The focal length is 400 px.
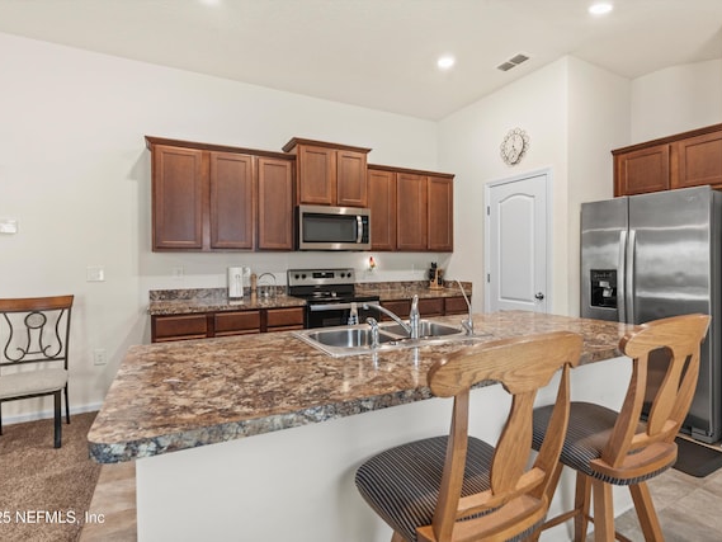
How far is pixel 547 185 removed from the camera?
367 cm

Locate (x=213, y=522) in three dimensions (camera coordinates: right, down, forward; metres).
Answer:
(-0.37, 0.64, 1.04)

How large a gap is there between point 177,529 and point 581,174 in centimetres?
384

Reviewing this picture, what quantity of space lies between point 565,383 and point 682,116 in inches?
155

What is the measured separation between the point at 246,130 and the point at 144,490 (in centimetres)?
378

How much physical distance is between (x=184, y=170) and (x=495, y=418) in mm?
3162

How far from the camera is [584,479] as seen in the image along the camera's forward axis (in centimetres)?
167

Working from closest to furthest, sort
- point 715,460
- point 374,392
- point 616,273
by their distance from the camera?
point 374,392 → point 715,460 → point 616,273

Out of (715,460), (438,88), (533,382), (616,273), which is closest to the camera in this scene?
(533,382)

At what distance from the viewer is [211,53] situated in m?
3.53

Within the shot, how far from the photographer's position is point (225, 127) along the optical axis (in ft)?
13.3

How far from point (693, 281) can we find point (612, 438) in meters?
2.25

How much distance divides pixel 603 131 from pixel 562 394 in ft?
11.8

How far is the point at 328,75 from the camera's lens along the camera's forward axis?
12.9ft

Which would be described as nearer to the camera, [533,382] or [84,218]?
[533,382]

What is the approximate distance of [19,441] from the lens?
2.95 m

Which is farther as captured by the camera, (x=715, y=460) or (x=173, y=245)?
(x=173, y=245)

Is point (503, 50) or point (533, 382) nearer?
point (533, 382)

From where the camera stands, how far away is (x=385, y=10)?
288 cm

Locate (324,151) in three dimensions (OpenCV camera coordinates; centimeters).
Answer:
(-36, -116, 396)

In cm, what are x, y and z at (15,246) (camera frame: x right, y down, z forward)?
(-276, -19, 331)

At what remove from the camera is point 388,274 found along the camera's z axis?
490 centimetres

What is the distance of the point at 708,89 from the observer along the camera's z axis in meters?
3.50
